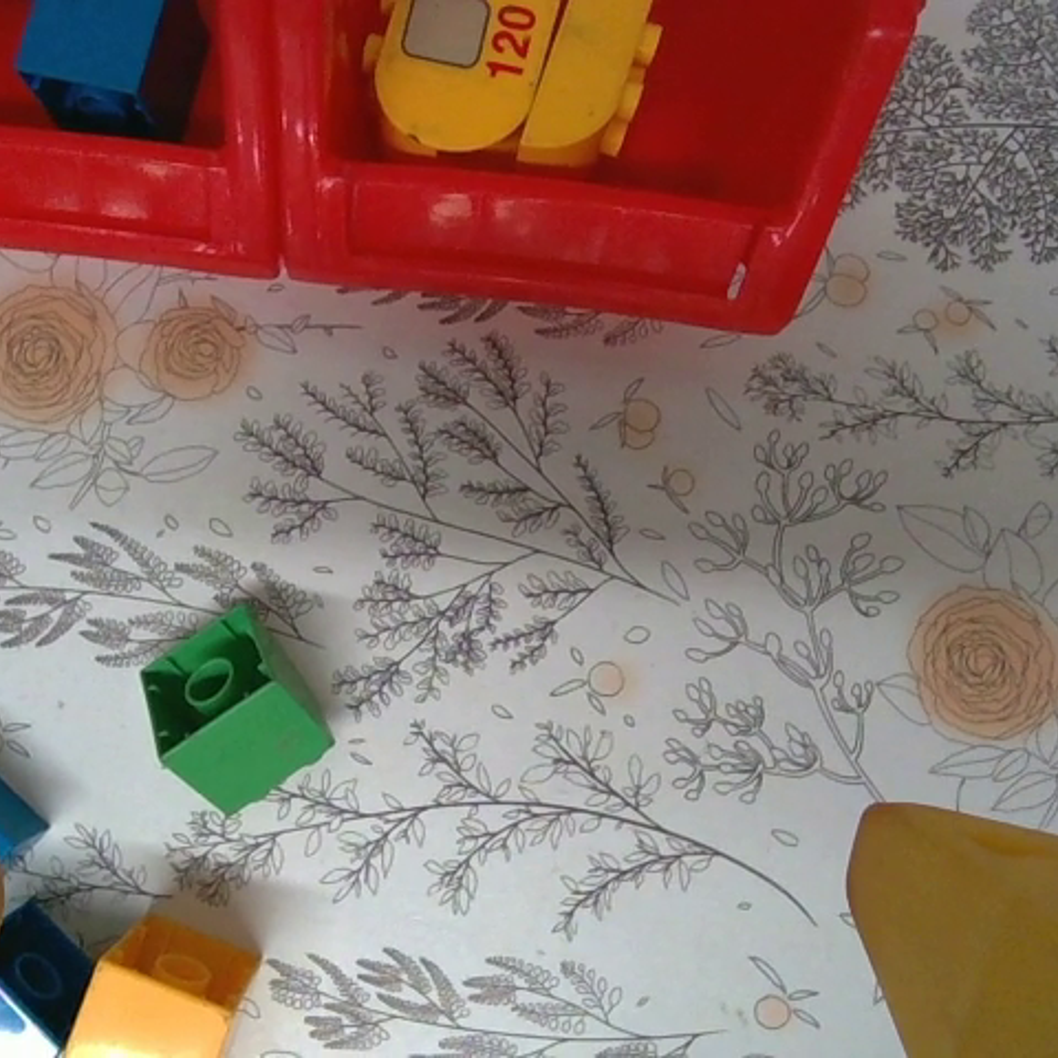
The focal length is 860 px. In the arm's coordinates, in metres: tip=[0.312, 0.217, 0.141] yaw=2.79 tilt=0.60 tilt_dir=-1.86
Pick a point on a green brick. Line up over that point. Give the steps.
Green brick: pixel (236, 717)
Spot straight below the gripper: (441, 749)
Gap right in the picture ≈ -0.045 m
Gap up in the picture ≈ 0.010 m
Picture right, in the arm's axes = (cos(yaw), sin(yaw)) = (cos(2.79), sin(2.79)) = (-0.939, 0.344)
Picture up, in the arm's axes = (-sin(yaw), cos(yaw)) = (-0.344, -0.939)
Move = gap right · picture right + gap up · picture up = -0.045 · (-0.939, 0.344) + 0.010 · (-0.344, -0.939) = (0.039, -0.025) m
New position = tip + move = (0.312, 0.217) + (0.039, -0.025) = (0.351, 0.192) m
Distance to move = √(0.039² + (-0.025)²) = 0.046 m
Lined up before moving (within 0.02 m)? 0.046 ≥ 0.02, so no
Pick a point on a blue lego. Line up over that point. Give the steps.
Blue lego: pixel (113, 67)
Spot straight below the gripper: (441, 749)
Gap right in the picture ≈ -0.076 m
Gap up in the picture ≈ 0.164 m
Picture right, in the arm's axes = (cos(yaw), sin(yaw)) = (cos(2.79), sin(2.79)) = (-0.939, 0.344)
Picture up, in the arm's axes = (-sin(yaw), cos(yaw)) = (-0.344, -0.939)
Move = gap right · picture right + gap up · picture up = -0.076 · (-0.939, 0.344) + 0.164 · (-0.344, -0.939) = (0.015, -0.180) m
New position = tip + move = (0.312, 0.217) + (0.015, -0.180) = (0.327, 0.037) m
Distance to move = √(0.015² + (-0.180)²) = 0.181 m
Lined up before moving (within 0.02 m)? 0.181 ≥ 0.02, so no
